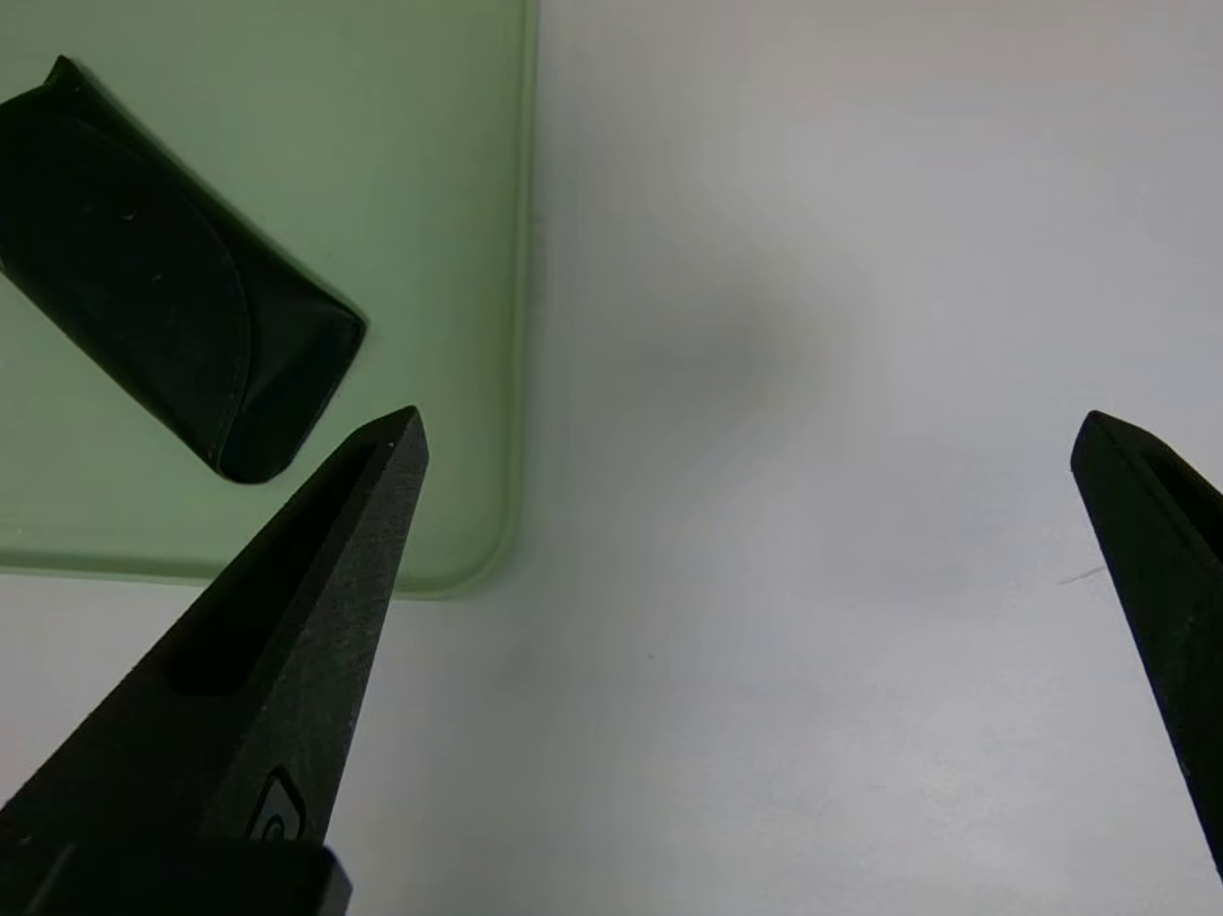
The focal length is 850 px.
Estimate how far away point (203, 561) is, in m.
0.326
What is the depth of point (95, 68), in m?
0.331
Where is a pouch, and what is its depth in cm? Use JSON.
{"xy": [129, 277], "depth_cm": 29.0}
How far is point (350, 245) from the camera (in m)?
0.318
